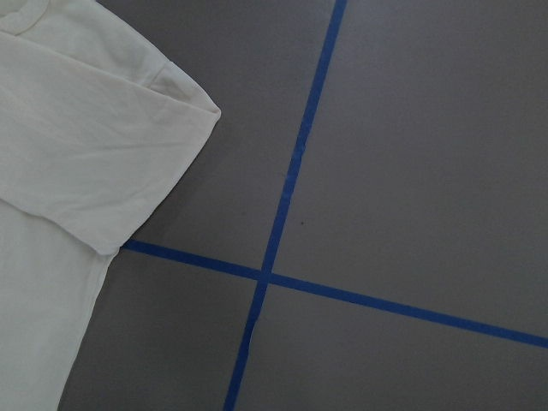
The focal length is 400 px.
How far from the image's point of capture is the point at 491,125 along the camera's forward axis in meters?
0.380

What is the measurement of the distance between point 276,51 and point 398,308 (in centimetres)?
26.6

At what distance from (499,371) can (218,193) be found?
0.324 metres

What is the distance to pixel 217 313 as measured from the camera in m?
0.363

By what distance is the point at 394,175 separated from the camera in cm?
37.3

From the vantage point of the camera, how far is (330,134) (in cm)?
36.7

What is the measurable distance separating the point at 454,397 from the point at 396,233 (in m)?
0.172

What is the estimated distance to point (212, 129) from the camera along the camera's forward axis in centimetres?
35.7

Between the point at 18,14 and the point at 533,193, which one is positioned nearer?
the point at 18,14

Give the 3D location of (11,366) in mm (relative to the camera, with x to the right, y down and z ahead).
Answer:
(-232, 143, 347)

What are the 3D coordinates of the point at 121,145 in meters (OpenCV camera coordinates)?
(-0.135, -0.052, 0.347)

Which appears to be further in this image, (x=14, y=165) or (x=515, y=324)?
(x=515, y=324)

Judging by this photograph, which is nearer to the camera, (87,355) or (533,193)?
(87,355)

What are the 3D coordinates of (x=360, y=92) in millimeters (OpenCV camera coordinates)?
(79, -104, 368)

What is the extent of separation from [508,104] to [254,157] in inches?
9.82

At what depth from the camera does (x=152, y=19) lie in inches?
13.82

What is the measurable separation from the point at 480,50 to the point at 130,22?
12.81 inches

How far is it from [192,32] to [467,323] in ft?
1.232

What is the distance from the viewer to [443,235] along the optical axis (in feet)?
1.244

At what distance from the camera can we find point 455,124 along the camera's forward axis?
1.235 feet

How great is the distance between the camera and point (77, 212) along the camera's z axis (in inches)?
13.46
